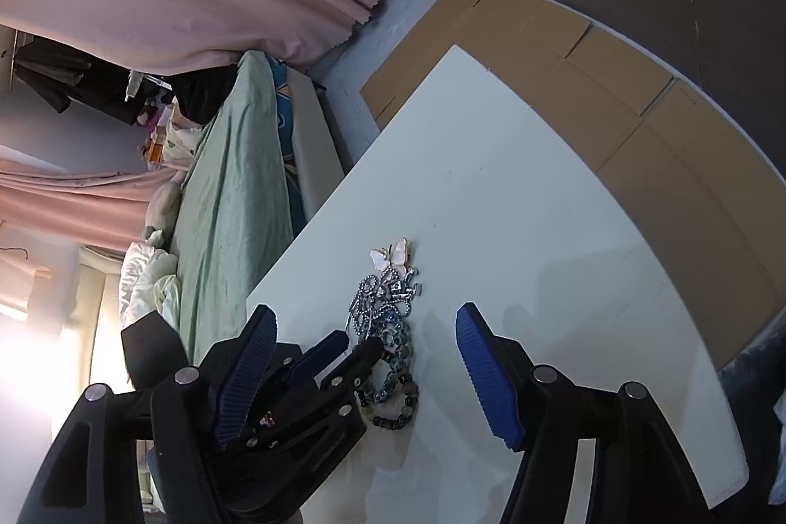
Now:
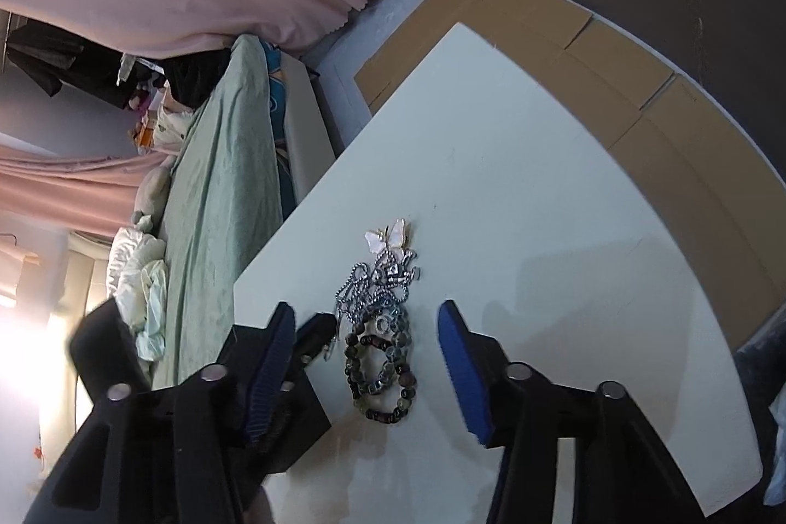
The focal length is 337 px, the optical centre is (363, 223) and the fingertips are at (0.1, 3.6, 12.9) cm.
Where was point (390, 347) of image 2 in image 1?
[394, 358]
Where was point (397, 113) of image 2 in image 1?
[401, 131]
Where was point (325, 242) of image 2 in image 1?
[333, 259]
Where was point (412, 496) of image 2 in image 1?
[422, 498]
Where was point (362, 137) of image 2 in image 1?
[369, 155]
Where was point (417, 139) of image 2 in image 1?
[417, 160]
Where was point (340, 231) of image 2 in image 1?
[349, 248]
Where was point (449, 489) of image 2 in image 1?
[458, 491]
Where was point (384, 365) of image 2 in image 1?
[388, 375]
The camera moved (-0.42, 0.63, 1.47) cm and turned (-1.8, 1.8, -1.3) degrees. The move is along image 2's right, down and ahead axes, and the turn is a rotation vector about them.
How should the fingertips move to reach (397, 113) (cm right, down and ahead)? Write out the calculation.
In image 1: (401, 131)
Lens distortion: small
Without the rotation = (401, 131) rotated by (1.8, -1.8, 1.3) degrees = (393, 121)
Parallax in y = 121 − 113 = 8 px, too small to triangulate
Depth ≈ 27.5 cm
Right of the camera ≈ 2.9 cm
Down from the camera ≈ -9.4 cm
From the fingertips = (right, down, depth) − fingertips = (2.9, -9.4, 27.5) − (0.1, 3.6, 12.9) = (2.8, -13.0, 14.6) cm
Would closing now pinch that exact spot? no
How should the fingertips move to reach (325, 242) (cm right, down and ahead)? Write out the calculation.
In image 1: (333, 259)
Lens distortion: small
Without the rotation = (333, 259) rotated by (1.8, -1.8, 1.3) degrees = (322, 248)
Parallax in y = 248 − 242 = 6 px, too small to triangulate
Depth ≈ 30.9 cm
Right of the camera = (x − centre x) × depth ÷ focal length = (325 − 363) × 30.9 ÷ 337 = -3.5 cm
Down from the camera = (y − centre y) × depth ÷ focal length = (242 − 223) × 30.9 ÷ 337 = 1.7 cm
From the fingertips = (right, down, depth) − fingertips = (-3.5, 1.7, 30.9) − (0.1, 3.6, 12.9) = (-3.6, -1.9, 18.0) cm
Would closing now pinch that exact spot? no
